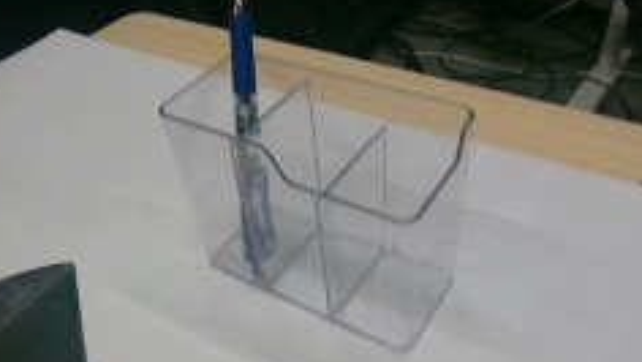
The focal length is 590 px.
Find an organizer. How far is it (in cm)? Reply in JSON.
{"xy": [325, 197], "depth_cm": 23.4}
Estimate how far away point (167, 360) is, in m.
0.29
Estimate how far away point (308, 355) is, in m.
0.29
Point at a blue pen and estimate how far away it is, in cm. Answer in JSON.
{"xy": [257, 227], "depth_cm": 28.0}
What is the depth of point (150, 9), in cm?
143.0
